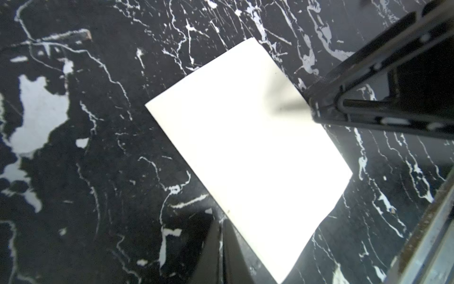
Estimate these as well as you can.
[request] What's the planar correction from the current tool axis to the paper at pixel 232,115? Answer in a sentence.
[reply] In gripper coordinates, pointing the fingers straight at the paper at pixel 232,115 calls for a shift of 0.8 cm to the right and 4.9 cm up.
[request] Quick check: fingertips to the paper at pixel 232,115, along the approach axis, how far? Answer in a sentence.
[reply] To be level with the paper at pixel 232,115, the gripper must still advance 5.1 cm.
